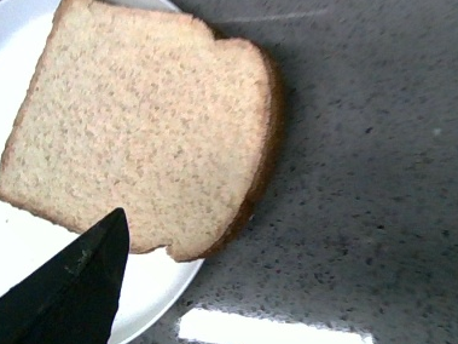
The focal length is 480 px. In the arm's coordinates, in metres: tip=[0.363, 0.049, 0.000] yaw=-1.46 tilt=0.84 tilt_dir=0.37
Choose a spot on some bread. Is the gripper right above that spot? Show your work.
Bread: pixel (150, 115)
Going straight down, the gripper lands at: (364, 240)
Error right in the image ≈ -0.086 m
Error up in the image ≈ 0.050 m
Image right, in the arm's axes = (cos(yaw), sin(yaw)) = (cos(-1.46), sin(-1.46)) = (0.111, -0.994)
Image up, in the arm's axes = (-sin(yaw), cos(yaw)) = (0.994, 0.111)
Move = error right × image right + error up × image up = -0.086 × (0.111, -0.994) + 0.050 × (0.994, 0.111) = (0.040, 0.091) m
Target = tip + move = (0.363, 0.049) + (0.040, 0.091) = (0.403, 0.140) m
Length of the move = √(0.040² + 0.091²) = 0.099 m
Lined up (within 0.02 m)? 0.099 ≥ 0.02, so no
